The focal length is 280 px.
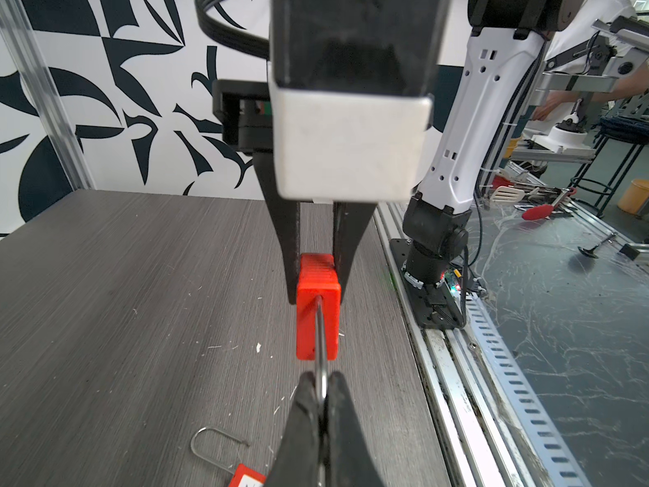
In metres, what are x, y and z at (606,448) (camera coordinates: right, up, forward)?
(0.302, -0.206, 0.308)

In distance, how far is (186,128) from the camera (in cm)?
63.5

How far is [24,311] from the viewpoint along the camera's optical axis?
384 mm

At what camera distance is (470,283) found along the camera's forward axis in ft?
1.609

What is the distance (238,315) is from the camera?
1.331 ft

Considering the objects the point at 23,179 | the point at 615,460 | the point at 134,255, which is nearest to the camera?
the point at 615,460

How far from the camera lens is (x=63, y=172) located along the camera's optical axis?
64.6 cm

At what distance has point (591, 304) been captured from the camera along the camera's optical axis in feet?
1.555

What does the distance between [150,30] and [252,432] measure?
0.682 m

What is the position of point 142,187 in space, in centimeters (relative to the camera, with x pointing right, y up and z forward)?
(-48.1, 14.0, 71.6)

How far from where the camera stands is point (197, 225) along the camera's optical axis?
22.42 inches

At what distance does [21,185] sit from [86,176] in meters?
0.137

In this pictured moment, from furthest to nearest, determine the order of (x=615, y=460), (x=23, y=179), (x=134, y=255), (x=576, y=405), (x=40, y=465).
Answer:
(x=23, y=179), (x=134, y=255), (x=576, y=405), (x=615, y=460), (x=40, y=465)

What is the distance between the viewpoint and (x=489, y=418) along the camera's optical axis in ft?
1.066

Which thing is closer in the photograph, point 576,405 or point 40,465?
point 40,465

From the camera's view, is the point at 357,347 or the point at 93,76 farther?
the point at 93,76

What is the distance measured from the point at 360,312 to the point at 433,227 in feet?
0.525

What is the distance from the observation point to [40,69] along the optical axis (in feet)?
1.785

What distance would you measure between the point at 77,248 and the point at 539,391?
74.3 centimetres

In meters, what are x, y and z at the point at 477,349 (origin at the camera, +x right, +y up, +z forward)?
(0.209, -0.135, 0.386)

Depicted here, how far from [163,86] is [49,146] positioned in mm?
298

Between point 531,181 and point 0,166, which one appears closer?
point 0,166

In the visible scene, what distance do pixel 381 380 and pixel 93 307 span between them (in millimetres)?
416
